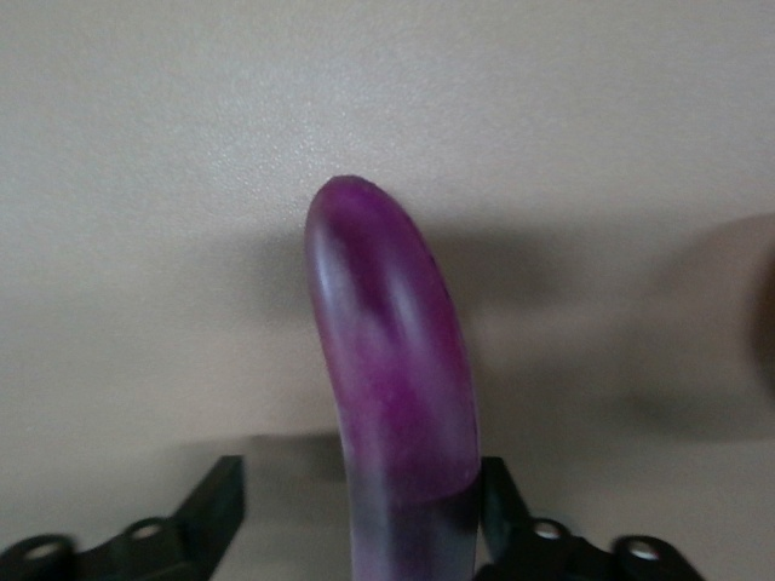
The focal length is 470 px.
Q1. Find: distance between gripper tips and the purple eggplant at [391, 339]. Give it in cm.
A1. 6.7 cm

